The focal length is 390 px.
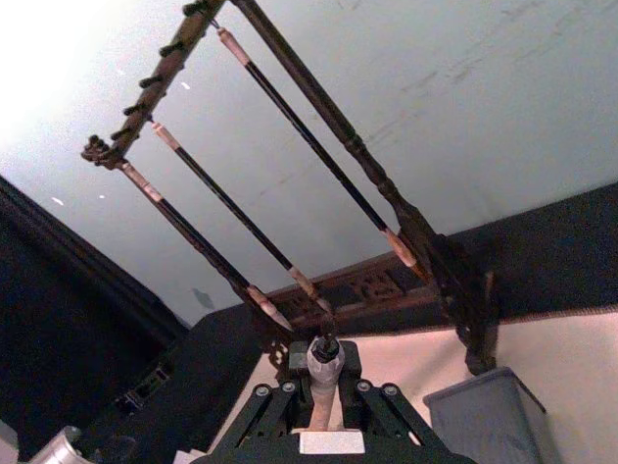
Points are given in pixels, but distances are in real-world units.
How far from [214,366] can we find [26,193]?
711 mm

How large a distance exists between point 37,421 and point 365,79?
99.2cm

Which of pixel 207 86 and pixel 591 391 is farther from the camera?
pixel 207 86

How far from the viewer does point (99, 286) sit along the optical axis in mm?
1010

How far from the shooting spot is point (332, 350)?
0.144 meters

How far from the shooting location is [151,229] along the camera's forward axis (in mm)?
824

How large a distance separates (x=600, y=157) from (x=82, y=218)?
1.008 meters

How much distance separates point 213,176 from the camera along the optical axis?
618 millimetres

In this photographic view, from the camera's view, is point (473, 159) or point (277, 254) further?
point (473, 159)

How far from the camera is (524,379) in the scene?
28.0 centimetres

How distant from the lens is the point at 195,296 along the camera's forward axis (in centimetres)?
96.0

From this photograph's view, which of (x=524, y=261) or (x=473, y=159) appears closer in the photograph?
(x=524, y=261)

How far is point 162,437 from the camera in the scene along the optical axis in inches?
24.73

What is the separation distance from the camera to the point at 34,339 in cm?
89.7

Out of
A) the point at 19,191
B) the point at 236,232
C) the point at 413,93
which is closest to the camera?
the point at 413,93

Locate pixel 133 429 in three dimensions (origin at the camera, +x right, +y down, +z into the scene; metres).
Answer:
(-0.342, 0.384, 0.743)

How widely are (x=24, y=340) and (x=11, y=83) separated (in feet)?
1.872

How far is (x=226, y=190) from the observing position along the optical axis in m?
0.629

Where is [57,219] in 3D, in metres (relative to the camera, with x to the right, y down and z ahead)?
(-0.660, -0.033, 0.996)

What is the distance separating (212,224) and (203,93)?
26.4cm

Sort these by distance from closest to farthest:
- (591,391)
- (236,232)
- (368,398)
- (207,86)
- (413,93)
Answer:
(368,398), (591,391), (413,93), (207,86), (236,232)

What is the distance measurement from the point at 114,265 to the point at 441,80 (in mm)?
959

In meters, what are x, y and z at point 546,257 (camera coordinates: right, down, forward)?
(0.218, 0.023, 0.353)
